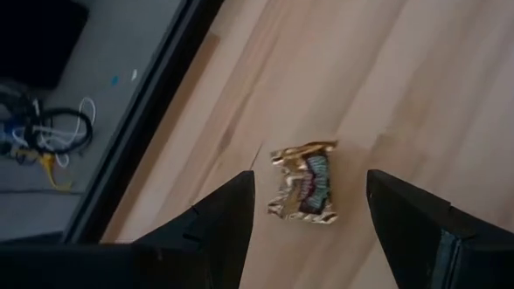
Prompt: Compute the up-down displacement of the small gold foil-wrapped candy at (302, 202) from the gripper's pointing axis in the tool frame.
Response: down: 0.030 m

Prompt: Tool tip moves 0.02 m along its heading. Still short of the small gold foil-wrapped candy at (302, 202) afterwards? (Y/N)
Response: Y

